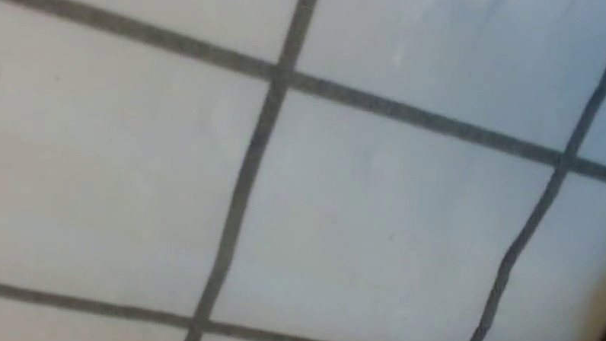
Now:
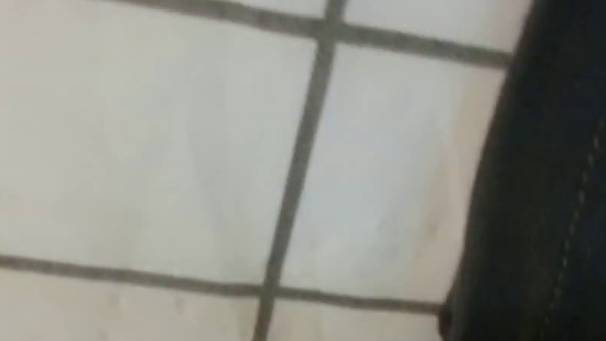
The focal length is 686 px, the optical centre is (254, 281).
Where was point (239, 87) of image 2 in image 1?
out of view
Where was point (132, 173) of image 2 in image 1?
out of view
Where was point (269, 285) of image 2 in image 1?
out of view
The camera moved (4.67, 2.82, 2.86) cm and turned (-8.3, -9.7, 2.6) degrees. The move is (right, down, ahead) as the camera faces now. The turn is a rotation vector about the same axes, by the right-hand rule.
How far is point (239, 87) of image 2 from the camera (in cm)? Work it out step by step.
Same point in image 1: out of view, so can't triangulate
Estimated depth ≈ 9.2 cm
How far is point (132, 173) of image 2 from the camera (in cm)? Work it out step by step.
Same point in image 1: out of view, so can't triangulate
Estimated depth ≈ 9.8 cm
